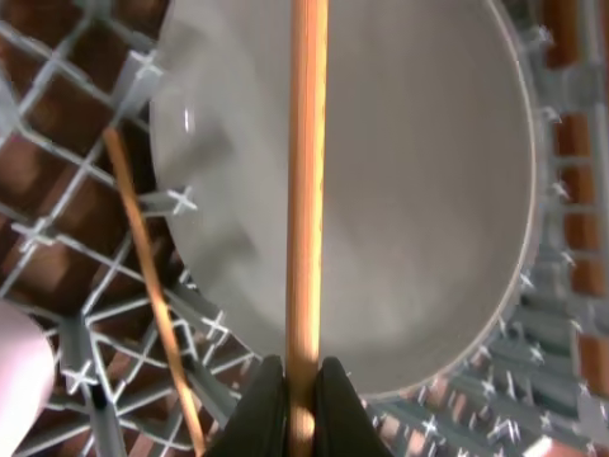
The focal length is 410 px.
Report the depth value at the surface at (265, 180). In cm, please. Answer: ~20.4 cm
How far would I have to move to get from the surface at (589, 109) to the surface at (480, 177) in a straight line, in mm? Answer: ~239 mm
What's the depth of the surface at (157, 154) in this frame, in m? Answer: ~0.217 m
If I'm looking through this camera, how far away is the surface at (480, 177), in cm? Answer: ~15.1 cm
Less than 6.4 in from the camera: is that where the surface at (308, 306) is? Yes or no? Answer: yes
